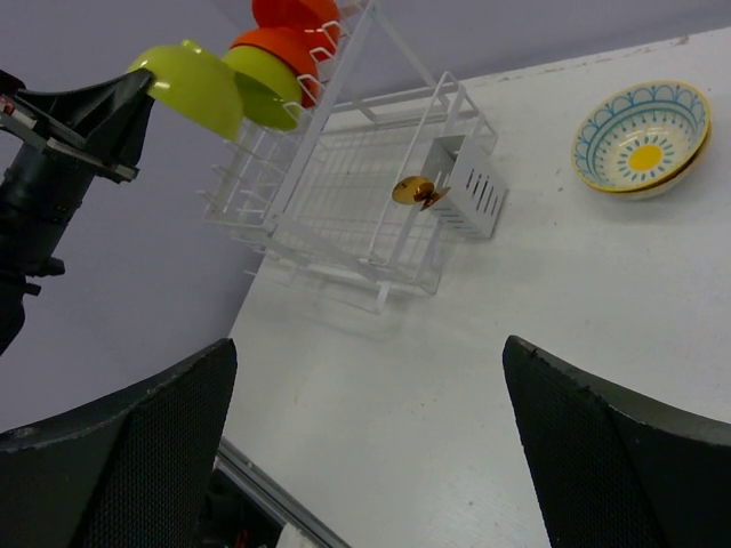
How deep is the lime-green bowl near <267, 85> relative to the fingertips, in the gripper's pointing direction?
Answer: About 0.382 meters, forward only.
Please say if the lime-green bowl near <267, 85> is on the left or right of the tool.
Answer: Should be left.
